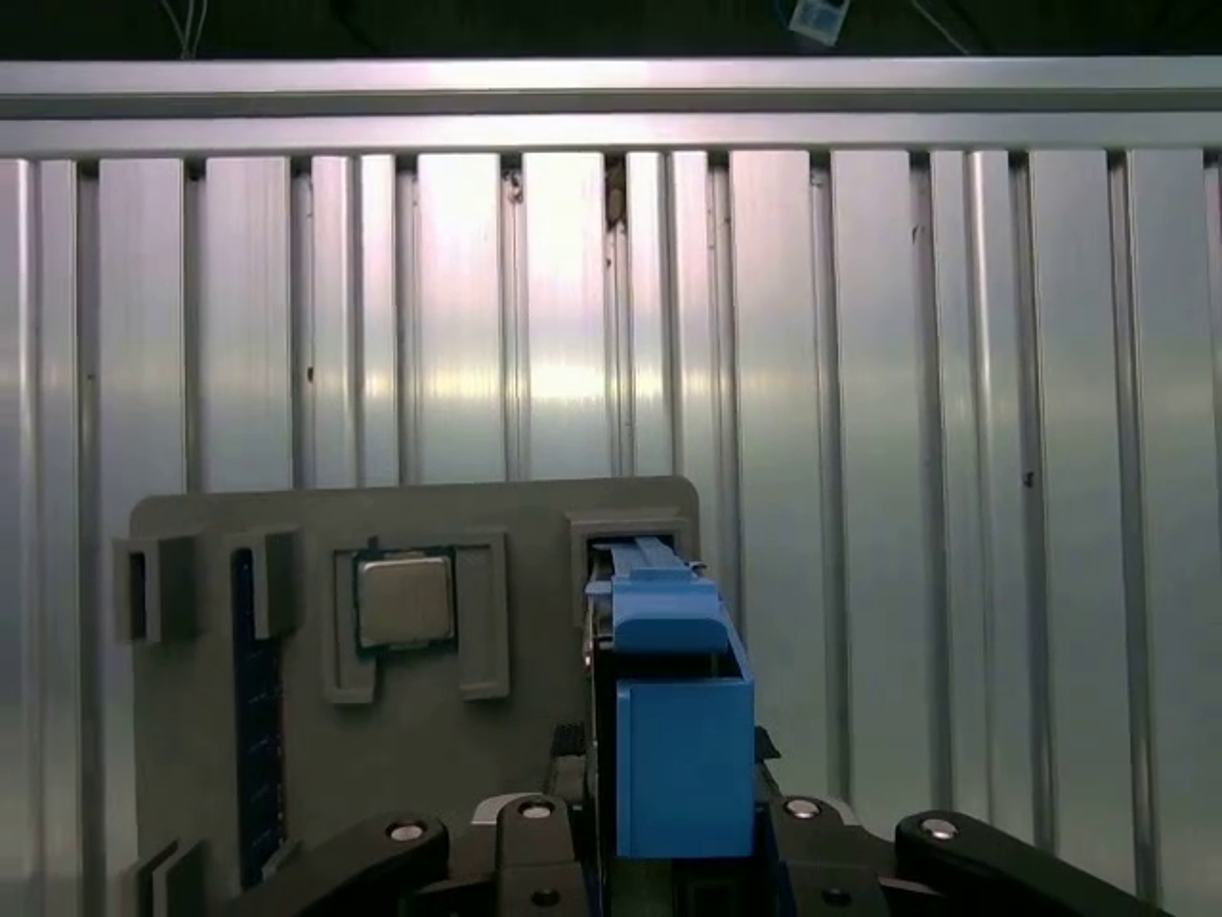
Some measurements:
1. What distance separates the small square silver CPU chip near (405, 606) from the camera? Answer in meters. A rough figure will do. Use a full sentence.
Seen from the camera, the small square silver CPU chip near (405, 606) lies at a depth of 0.27 meters.
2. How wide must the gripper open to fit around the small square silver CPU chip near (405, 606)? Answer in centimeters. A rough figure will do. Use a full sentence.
The small square silver CPU chip near (405, 606) has a width of 3 centimeters.
